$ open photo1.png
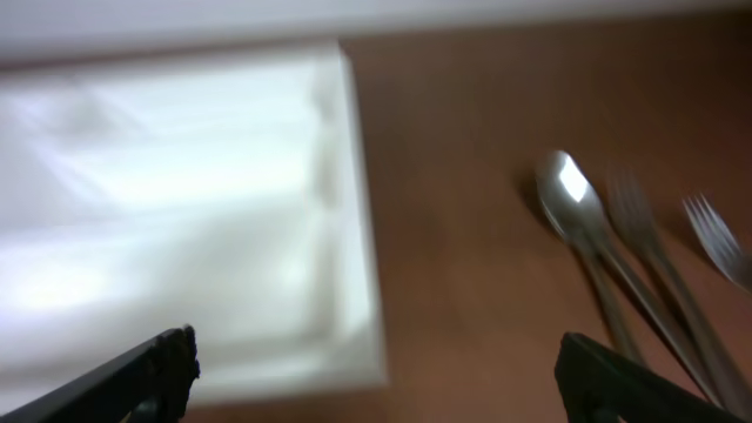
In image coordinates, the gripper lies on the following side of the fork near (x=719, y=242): left.
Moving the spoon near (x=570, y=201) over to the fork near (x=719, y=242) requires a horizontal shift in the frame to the right.
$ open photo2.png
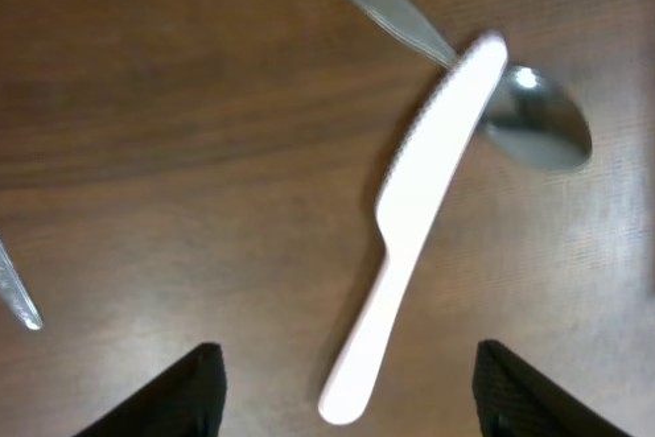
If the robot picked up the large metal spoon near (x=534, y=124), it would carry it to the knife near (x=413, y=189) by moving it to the left in the frame.
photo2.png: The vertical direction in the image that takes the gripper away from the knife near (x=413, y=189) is down.
